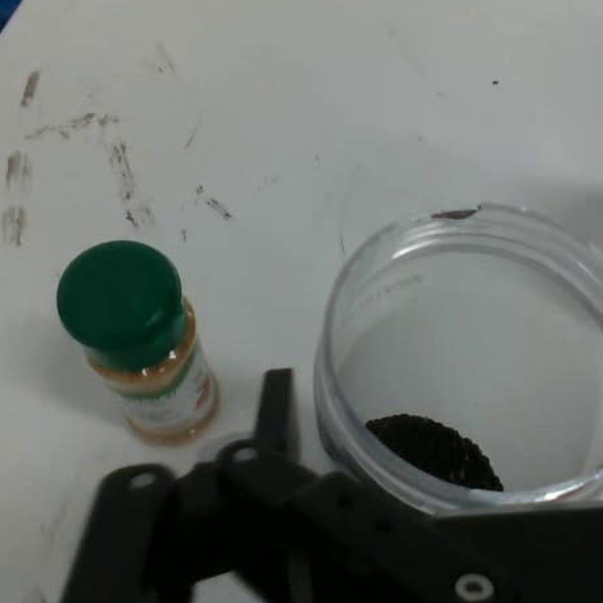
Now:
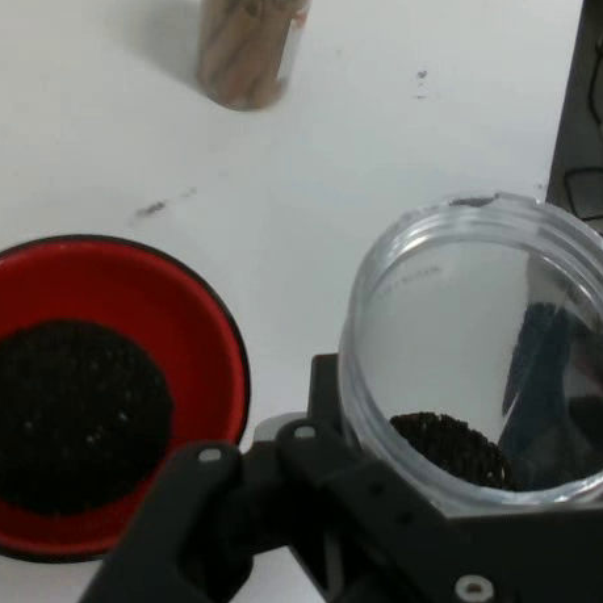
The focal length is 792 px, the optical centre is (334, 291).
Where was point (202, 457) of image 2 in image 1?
on the gripper
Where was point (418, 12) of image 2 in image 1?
out of view
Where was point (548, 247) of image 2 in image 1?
moved
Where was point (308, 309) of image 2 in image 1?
out of view
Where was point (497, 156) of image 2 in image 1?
out of view
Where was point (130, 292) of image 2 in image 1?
out of view
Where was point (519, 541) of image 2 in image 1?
on the gripper
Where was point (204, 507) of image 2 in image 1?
on the gripper
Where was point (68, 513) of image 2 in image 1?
out of view
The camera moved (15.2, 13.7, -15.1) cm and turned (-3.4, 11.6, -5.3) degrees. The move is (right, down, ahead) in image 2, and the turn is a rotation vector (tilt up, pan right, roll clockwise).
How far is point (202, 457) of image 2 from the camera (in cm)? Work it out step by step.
Match in image 1: it moves with the camera, so can't triangulate
Depth ≈ 13.6 cm
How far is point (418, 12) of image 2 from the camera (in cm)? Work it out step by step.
Match in image 1: out of view, so can't triangulate
Depth ≈ 58.9 cm
